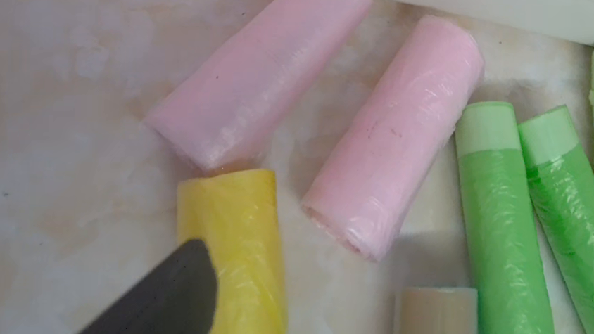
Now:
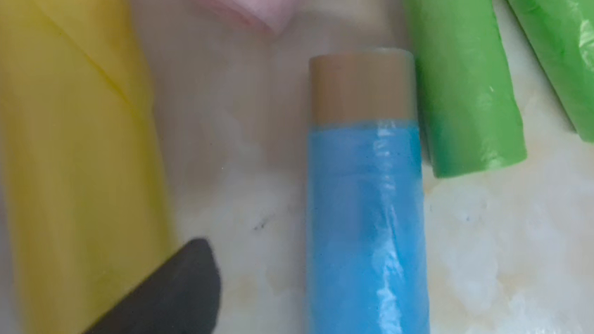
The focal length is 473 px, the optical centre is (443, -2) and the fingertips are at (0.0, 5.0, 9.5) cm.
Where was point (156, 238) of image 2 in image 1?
out of view
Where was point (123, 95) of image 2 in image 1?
[275, 319]
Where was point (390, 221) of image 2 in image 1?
out of view
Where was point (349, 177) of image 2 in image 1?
out of view
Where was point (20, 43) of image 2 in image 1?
[217, 269]
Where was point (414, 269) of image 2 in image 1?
out of view
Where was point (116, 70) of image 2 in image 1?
[275, 297]
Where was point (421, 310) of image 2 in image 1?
out of view
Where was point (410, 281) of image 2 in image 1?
out of view
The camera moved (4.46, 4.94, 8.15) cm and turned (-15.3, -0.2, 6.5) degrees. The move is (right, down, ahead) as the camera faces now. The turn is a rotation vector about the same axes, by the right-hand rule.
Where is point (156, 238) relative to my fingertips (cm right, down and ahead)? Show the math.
In image 1: out of view, so can't triangulate
Estimated depth ≈ 15.3 cm
Right of the camera ≈ -9.3 cm
Down from the camera ≈ 7.3 cm
Offset = (right, down, depth) − fingertips = (-9.3, 7.3, 15.3) − (0.0, 5.0, 9.5) = (-9.3, 2.3, 5.8) cm
Would closing now pinch that exact spot? no
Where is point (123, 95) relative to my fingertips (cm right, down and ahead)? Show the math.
In image 1: (275, 319)
Lens distortion: small
Corrected for the turn = (275, 319) rotated by (15.3, 0.2, -6.5) degrees = (324, 173)
Parallax in x = 324 − 123 = 201 px
Pixels from centre = 324 − 443 = -119 px
Depth = (focal length × move right − pixels from centre × move ahead) ÷ parallax = (473 × 4.46 − (-119) × 8.15) ÷ 201 = (2109.58 − (-969.85)) ÷ 201 = 3079.43 ÷ 201 = 15.3 cm
Right of the camera = (x − centre x) × depth ÷ focal length = (123 − 443) × 15.3 ÷ 473 = -10.4 cm
Down from the camera = (y − centre y) × depth ÷ focal length = (95 − (-2)) × 15.3 ÷ 473 = 3.1 cm
Offset = (right, down, depth) − fingertips = (-10.4, 3.1, 15.3) − (0.0, 5.0, 9.5) = (-10.4, -1.9, 5.8) cm
Would closing now pinch that exact spot? no
